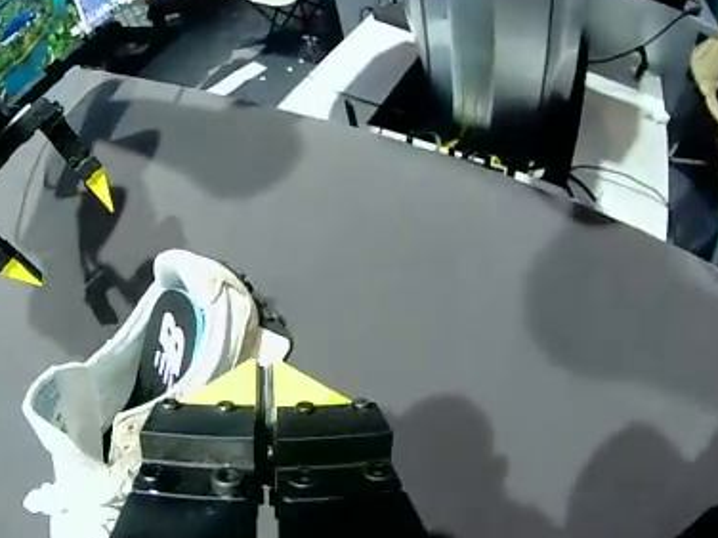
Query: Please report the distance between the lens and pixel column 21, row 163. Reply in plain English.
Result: From where the picture was taken, pixel column 21, row 163 is about 543 mm away.
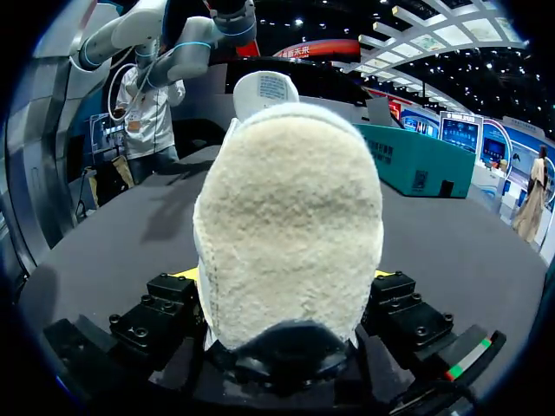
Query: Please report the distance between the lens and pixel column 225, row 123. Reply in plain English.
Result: From where the picture was taken, pixel column 225, row 123 is about 2285 mm away.
